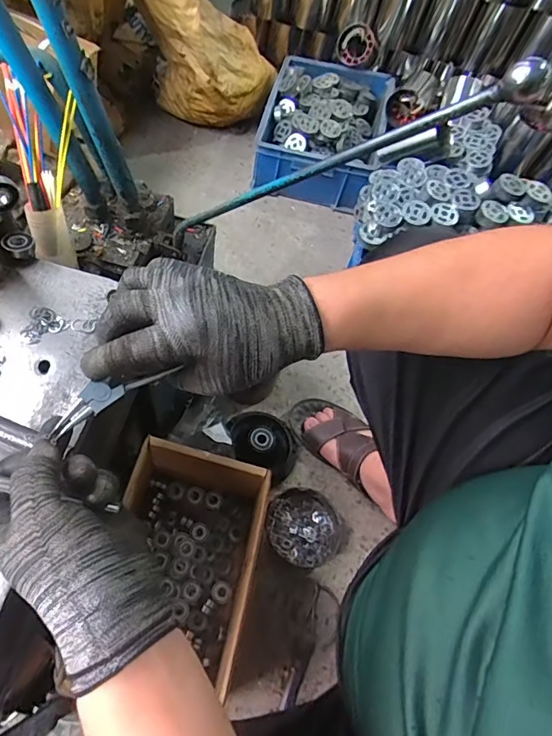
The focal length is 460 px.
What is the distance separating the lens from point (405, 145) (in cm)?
109.8

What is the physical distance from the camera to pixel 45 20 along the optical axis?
1.229 feet

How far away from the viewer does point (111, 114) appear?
1.157m

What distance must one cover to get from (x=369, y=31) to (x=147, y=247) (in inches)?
41.45

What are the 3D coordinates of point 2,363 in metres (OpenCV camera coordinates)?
(-0.268, -0.004, 0.416)

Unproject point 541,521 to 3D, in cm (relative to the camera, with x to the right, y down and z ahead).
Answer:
(17.0, 10.0, 33.8)

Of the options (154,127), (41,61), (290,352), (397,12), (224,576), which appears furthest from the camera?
(397,12)

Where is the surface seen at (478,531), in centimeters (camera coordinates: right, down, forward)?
(14.5, 12.0, 37.6)

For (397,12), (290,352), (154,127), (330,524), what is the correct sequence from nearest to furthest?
(290,352), (330,524), (154,127), (397,12)

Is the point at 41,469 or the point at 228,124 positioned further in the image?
the point at 228,124

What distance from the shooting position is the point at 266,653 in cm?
75.2

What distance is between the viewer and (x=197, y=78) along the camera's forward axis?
44.72 inches

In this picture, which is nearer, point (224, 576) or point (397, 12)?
point (224, 576)

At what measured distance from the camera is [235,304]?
1.062 feet

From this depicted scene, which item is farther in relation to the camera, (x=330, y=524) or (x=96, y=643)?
(x=330, y=524)

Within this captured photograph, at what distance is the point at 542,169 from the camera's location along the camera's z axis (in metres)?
1.176

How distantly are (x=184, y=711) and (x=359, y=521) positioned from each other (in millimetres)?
650

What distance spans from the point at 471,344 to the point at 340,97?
1067mm

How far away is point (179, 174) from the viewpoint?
1.182 m

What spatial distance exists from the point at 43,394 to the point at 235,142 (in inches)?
43.49

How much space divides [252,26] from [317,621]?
1.607 meters

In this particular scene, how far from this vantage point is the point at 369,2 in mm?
1362

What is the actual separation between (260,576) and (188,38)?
1.121 metres
